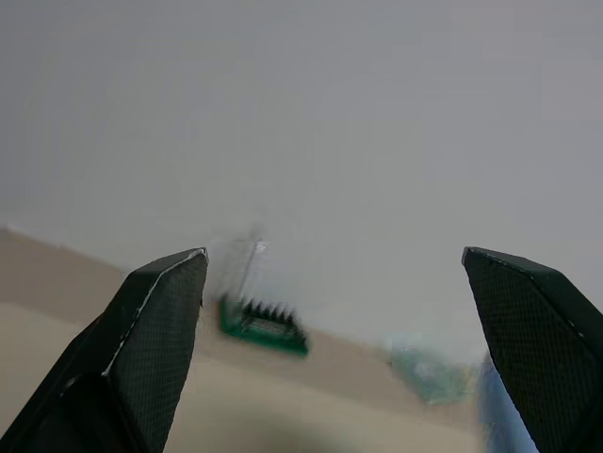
How far from the camera would you say point (474, 287) is, in m? The camera is 0.100 meters from point (474, 287).
How far is point (540, 391) from where the picture was taken, in m? That's 0.070 meters.
Quick one: depth of point (221, 243), in m? 0.674 meters or so.
the camera and point (518, 384) more than 0.05 meters apart? Write 1 for yes and 0 for no. 1
Tell me the distance from the viewpoint to point (557, 331). Use m. Roughly 0.066 meters.
